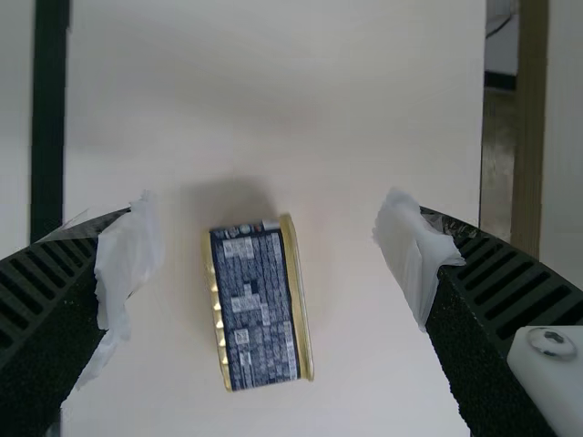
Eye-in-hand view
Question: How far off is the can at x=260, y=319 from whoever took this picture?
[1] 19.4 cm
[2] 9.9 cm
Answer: 1

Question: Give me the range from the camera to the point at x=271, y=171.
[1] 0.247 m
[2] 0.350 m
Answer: 1

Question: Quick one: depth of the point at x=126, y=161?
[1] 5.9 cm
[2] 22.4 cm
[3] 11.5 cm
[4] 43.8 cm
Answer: 2

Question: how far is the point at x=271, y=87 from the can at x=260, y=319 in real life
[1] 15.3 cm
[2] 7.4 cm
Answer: 1

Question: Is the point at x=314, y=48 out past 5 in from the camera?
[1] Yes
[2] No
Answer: 1

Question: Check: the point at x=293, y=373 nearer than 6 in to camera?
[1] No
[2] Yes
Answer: 1

